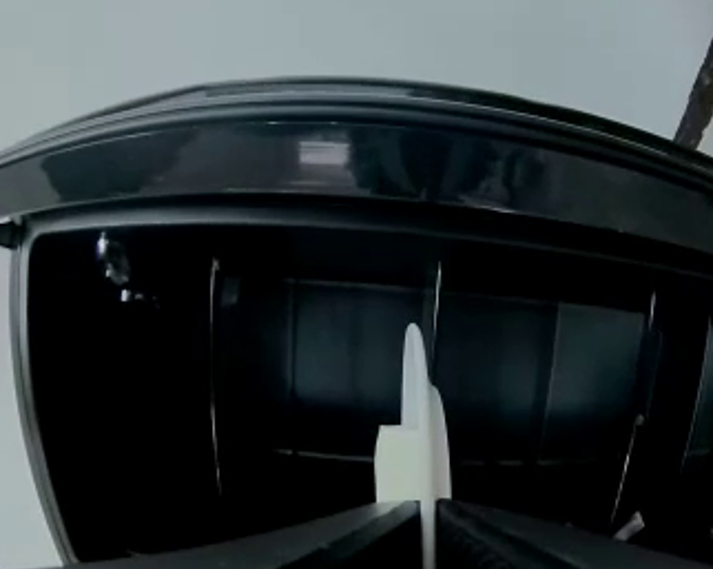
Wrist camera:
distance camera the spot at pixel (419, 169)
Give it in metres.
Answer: 0.153 m
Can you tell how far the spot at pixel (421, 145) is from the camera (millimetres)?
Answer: 149 mm
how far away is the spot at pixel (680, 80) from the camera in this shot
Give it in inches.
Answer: 20.1 in
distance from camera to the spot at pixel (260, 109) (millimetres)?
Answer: 154 mm
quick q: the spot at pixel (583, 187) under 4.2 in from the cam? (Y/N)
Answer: N
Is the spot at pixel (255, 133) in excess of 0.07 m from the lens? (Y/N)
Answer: Y
